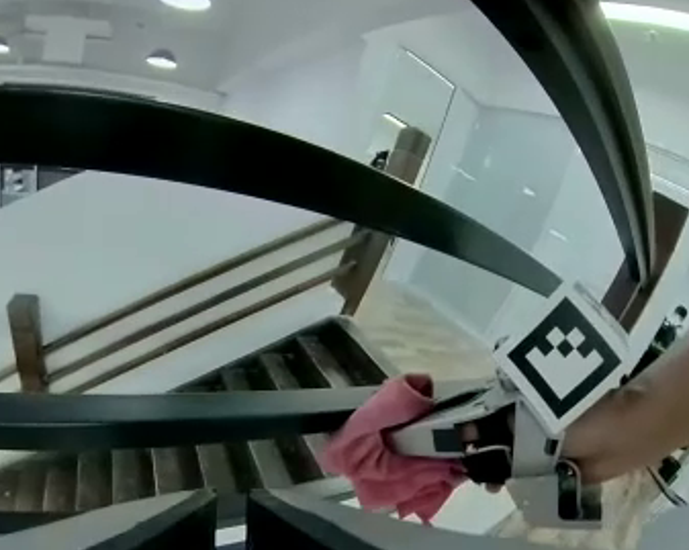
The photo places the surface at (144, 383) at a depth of 1.66 meters.
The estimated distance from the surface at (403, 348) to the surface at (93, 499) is 2.30 meters.
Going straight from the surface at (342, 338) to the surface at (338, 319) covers 0.17 meters.
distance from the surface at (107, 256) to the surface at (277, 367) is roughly 1.24 meters
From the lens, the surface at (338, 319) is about 2.20 meters away.
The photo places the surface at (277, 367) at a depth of 1.92 meters.
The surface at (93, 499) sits 1.07 meters from the camera.
